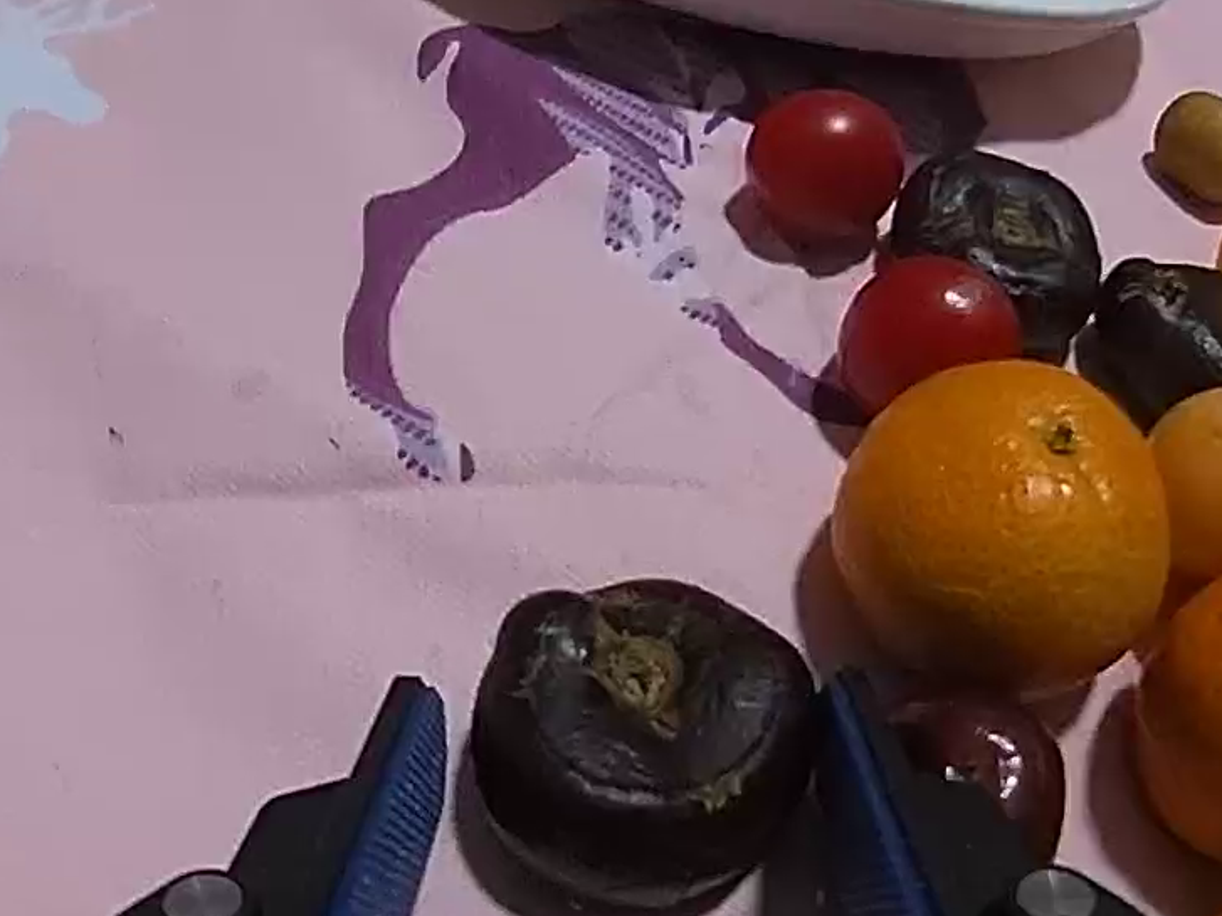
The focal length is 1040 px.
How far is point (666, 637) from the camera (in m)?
0.118
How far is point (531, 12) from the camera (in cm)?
23.1
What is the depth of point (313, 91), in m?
0.205
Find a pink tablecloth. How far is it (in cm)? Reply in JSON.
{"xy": [56, 385], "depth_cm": 14.7}
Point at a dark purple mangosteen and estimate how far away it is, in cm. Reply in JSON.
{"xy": [639, 758], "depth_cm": 10.7}
